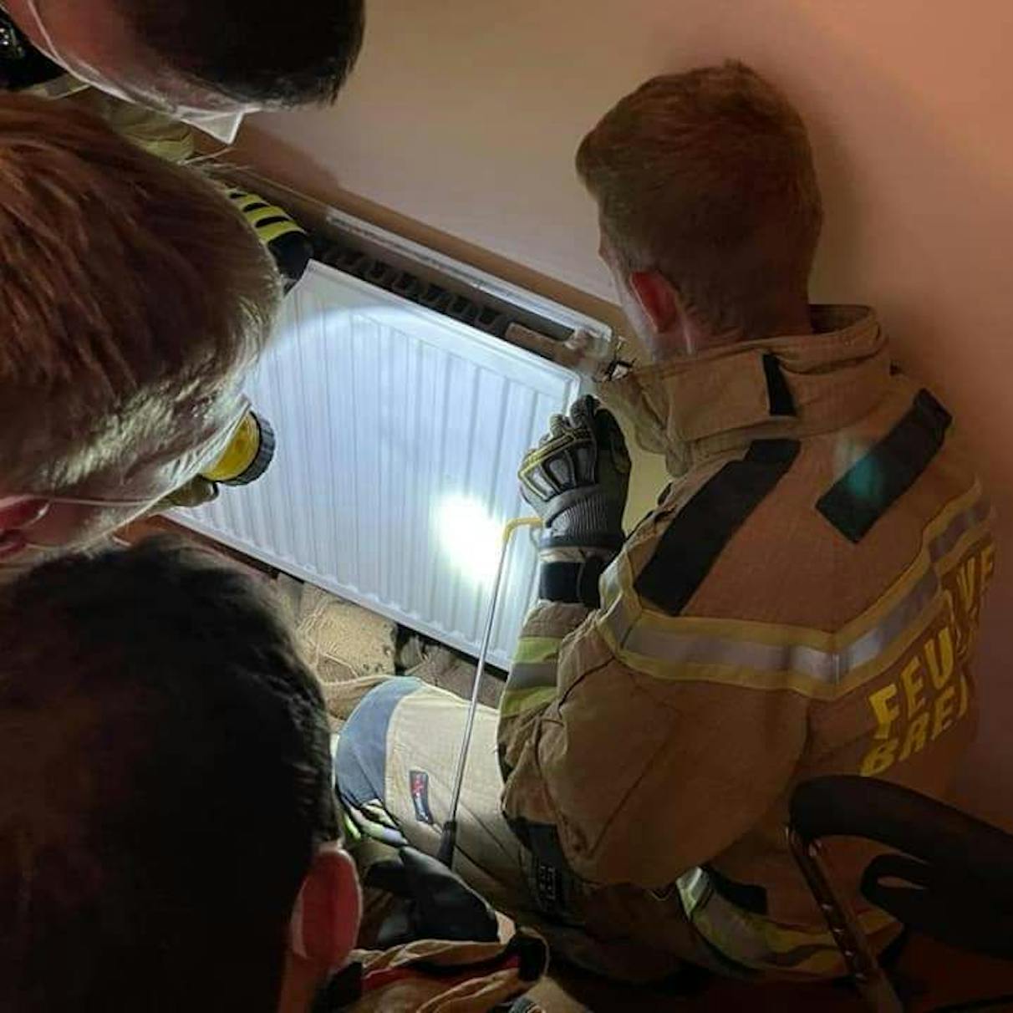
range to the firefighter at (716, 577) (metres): 2.177
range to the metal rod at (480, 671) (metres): 2.805
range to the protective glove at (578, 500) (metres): 2.502
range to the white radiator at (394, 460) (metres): 2.813
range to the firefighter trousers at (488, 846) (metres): 2.688
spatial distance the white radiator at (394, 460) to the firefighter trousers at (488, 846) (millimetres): 521
